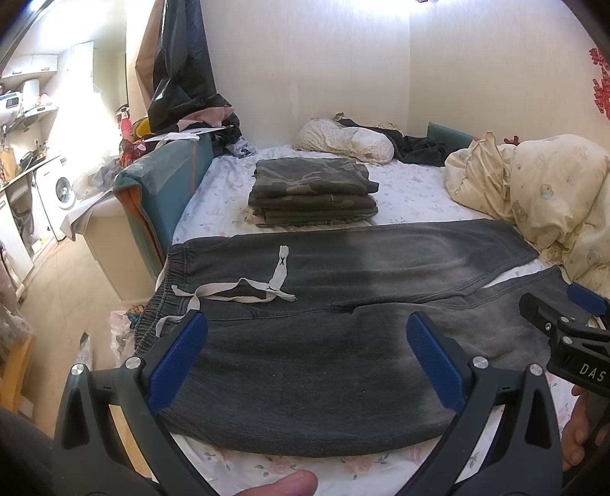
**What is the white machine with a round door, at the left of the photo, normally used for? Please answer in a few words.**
Washing clothes

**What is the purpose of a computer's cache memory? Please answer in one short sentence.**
Cache memory keeps frequently used data close to the processor so that it can be accessed quickly.

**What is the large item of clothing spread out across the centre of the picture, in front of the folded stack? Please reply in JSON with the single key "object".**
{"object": "trousers"}

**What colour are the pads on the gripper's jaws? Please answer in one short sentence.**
The pads are blue.

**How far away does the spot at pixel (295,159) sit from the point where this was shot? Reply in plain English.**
Looks like 23.3 inches.

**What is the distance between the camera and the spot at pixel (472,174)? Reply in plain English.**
The depth is 25.6 inches.

